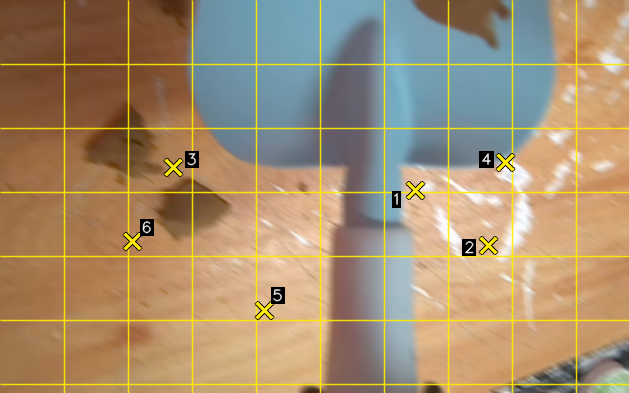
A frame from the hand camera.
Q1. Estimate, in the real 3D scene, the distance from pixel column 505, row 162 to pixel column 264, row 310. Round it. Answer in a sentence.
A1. It's about 15 cm.

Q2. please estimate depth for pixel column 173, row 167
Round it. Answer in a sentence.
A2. That's 18 cm.

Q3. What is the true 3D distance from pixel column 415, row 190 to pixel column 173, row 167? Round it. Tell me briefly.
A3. About 12 cm, straight-line.

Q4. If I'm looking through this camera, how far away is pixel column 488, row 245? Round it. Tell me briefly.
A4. Around 22 cm.

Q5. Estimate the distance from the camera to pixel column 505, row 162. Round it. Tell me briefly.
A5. Roughly 21 cm from the viewpoint.

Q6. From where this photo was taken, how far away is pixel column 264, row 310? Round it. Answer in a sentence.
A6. It's 21 cm away.

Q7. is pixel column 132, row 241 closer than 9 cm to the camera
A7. no

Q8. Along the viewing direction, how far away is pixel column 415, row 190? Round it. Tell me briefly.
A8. Depth: 20 cm.

